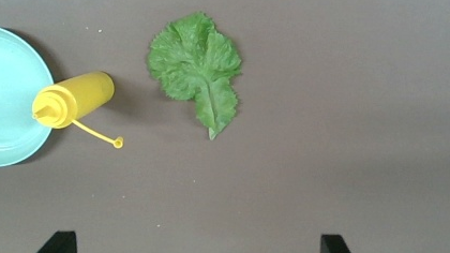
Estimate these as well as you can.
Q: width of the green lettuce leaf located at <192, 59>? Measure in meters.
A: Probably around 0.141 meters.
